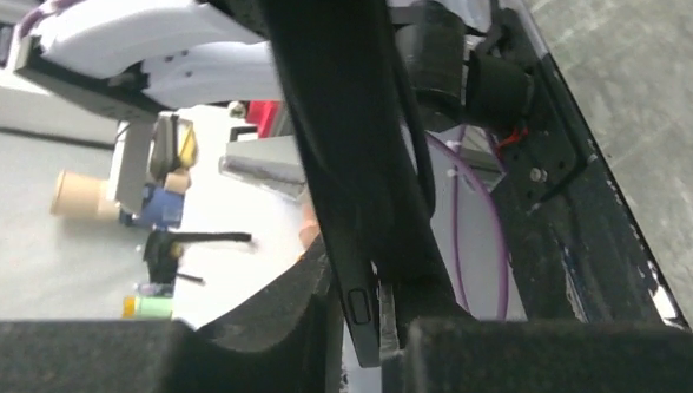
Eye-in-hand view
- pixel x=190, y=13 camera distance: 12 inches
- distance camera to pixel x=57, y=23: 14 inches
- closer one (pixel x=196, y=172, pixel x=690, y=205): pixel x=690, y=205
- depth to pixel x=84, y=130: 123 inches
